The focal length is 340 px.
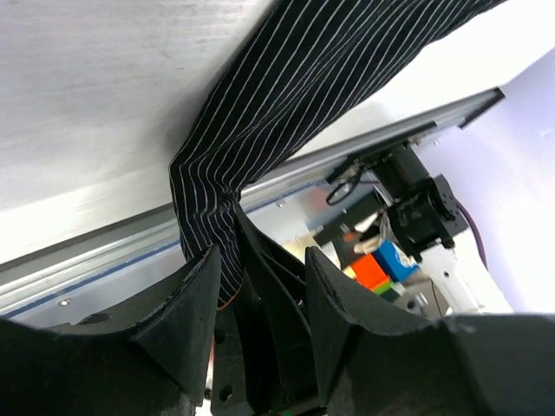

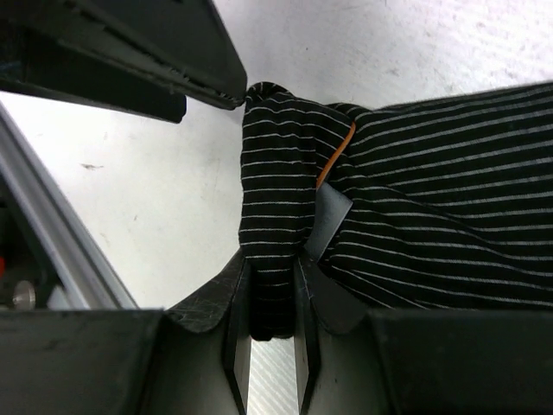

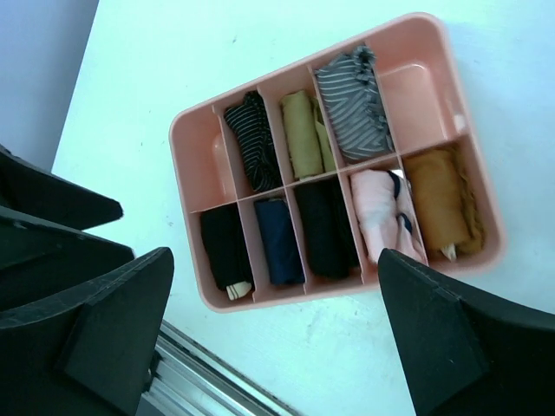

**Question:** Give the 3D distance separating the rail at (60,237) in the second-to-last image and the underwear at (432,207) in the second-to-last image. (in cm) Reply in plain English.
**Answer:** Between the rail at (60,237) in the second-to-last image and the underwear at (432,207) in the second-to-last image, the distance is 27.3 cm.

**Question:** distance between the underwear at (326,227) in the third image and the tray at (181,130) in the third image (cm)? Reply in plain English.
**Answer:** In the real scene, the underwear at (326,227) in the third image and the tray at (181,130) in the third image are separated by 21.2 cm, point to point.

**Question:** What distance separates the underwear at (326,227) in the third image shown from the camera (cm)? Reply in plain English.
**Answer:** The depth at the underwear at (326,227) in the third image shown is 35.5 cm.

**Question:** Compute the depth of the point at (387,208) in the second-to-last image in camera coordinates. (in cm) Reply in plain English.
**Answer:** The point at (387,208) in the second-to-last image has a depth from the camera of 13.3 cm.

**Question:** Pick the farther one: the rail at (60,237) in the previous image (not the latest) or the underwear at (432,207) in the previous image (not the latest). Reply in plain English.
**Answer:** Of the rail at (60,237) in the previous image (not the latest) and the underwear at (432,207) in the previous image (not the latest), the one with the larger depth is the rail.

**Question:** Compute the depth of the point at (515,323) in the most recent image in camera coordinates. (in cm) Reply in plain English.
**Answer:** The point at (515,323) in the most recent image has a depth from the camera of 6.2 cm.

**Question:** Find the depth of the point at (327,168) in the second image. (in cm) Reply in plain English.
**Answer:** The depth of the point at (327,168) in the second image is 14.0 cm.

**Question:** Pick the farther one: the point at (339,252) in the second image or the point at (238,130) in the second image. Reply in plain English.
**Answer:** Of the point at (339,252) in the second image and the point at (238,130) in the second image, the more remote from the camera is the point at (238,130) in the second image.

